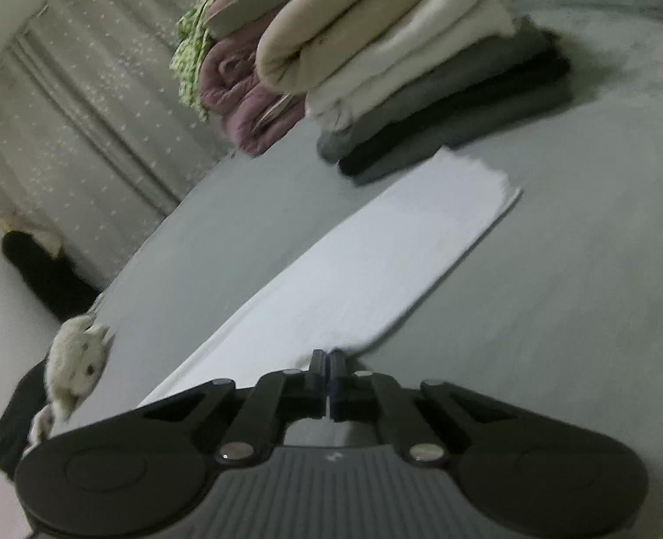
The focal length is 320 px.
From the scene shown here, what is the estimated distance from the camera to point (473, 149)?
0.211 meters

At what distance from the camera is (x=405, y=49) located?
18.2 centimetres

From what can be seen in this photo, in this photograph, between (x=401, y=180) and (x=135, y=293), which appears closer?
(x=401, y=180)

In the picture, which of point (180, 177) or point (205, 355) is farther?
point (180, 177)

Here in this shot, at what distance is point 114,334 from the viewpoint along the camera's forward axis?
0.574m

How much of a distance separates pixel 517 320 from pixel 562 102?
18.6 centimetres

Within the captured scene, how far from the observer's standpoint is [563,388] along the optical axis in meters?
0.084

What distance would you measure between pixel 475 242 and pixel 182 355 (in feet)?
0.885

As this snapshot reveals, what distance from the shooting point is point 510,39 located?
0.158m

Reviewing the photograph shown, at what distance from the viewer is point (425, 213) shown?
19.8 cm

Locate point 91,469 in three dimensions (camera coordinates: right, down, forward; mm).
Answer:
(-46, 37, 40)

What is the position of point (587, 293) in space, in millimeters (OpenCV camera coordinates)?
(100, 9, 98)

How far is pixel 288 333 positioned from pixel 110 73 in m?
2.439

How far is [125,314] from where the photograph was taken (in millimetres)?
596

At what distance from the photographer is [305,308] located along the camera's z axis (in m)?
0.210

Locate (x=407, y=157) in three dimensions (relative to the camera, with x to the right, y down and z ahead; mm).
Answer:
(62, -92, 250)

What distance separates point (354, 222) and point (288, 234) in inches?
3.27

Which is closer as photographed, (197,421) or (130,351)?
(197,421)

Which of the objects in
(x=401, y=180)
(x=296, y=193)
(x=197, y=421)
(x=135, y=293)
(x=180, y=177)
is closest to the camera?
(x=197, y=421)

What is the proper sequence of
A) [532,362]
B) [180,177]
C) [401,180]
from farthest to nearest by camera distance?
[180,177]
[401,180]
[532,362]

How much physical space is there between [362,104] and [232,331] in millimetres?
208

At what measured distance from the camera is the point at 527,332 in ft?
0.352

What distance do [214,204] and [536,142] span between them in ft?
2.098
